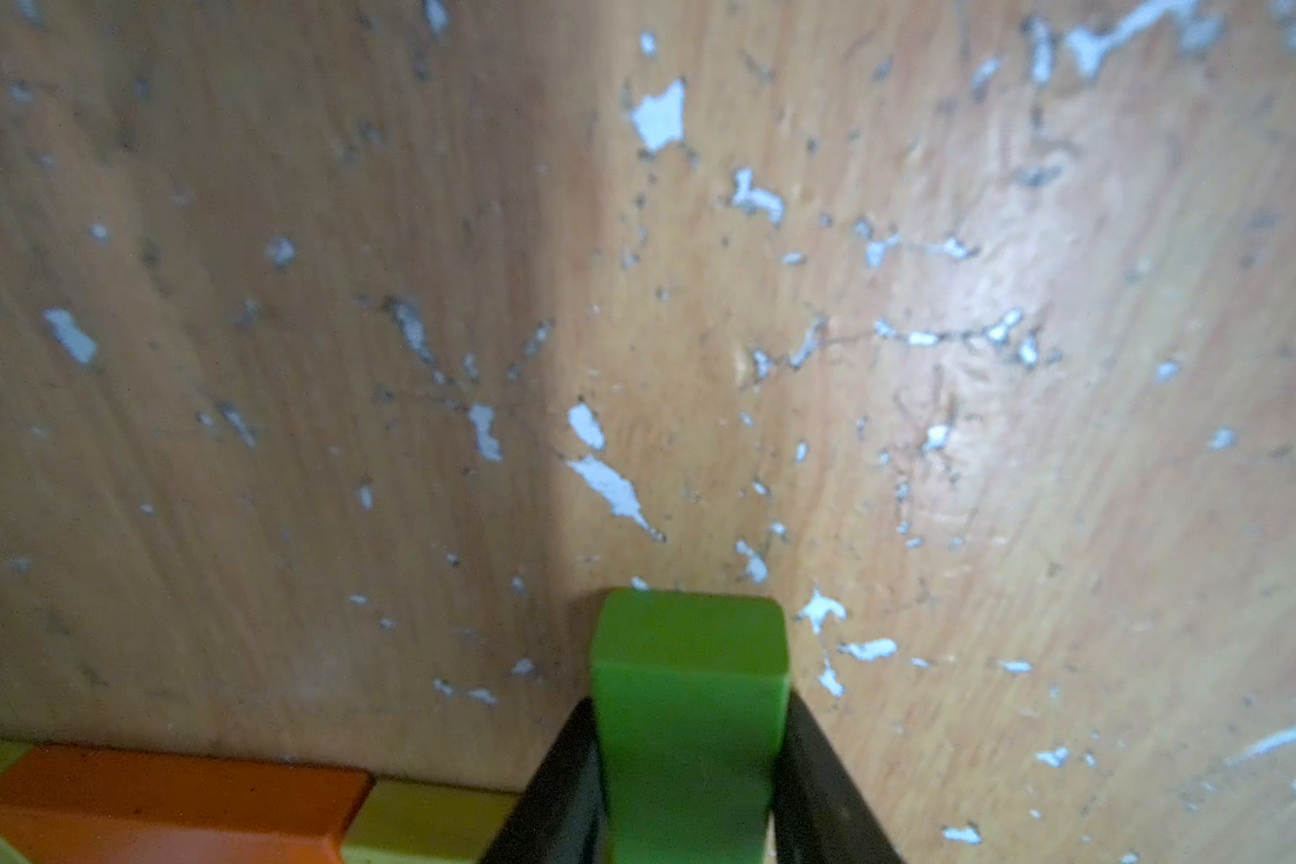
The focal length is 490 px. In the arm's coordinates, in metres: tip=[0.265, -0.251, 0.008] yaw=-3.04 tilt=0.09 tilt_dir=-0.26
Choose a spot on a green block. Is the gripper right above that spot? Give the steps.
Green block: pixel (690, 686)
Where the gripper would land: (683, 724)
Gap right in the image ≈ 0.003 m
Gap up in the image ≈ 0.026 m
Image right, in the arm's axes = (cos(yaw), sin(yaw)) = (cos(-3.04), sin(-3.04)) = (-0.995, -0.101)
Image up, in the arm's axes = (-sin(yaw), cos(yaw)) = (0.101, -0.995)
Move = gap right × image right + gap up × image up = 0.003 × (-0.995, -0.101) + 0.026 × (0.101, -0.995) = (0.000, -0.026) m
New position = tip + move = (0.265, -0.251) + (0.000, -0.026) = (0.265, -0.277) m
Distance to move = √(0.000² + (-0.026)²) = 0.026 m
Lined up (within 0.02 m)? 0.026 ≥ 0.02, so no
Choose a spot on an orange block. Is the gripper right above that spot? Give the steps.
Orange block: pixel (168, 799)
Where the gripper would land: (683, 724)
Gap right in the image ≈ -0.111 m
Gap up in the image ≈ -0.023 m
Image right, in the arm's axes = (cos(yaw), sin(yaw)) = (cos(-3.04), sin(-3.04)) = (-0.995, -0.101)
Image up, in the arm's axes = (-sin(yaw), cos(yaw)) = (0.101, -0.995)
Move = gap right × image right + gap up × image up = -0.111 × (-0.995, -0.101) + (-0.023) × (0.101, -0.995) = (0.108, 0.034) m
New position = tip + move = (0.265, -0.251) + (0.108, 0.034) = (0.373, -0.217) m
Distance to move = √(0.108² + 0.034²) = 0.113 m
Lined up (within 0.02 m)? 0.113 ≥ 0.02, so no
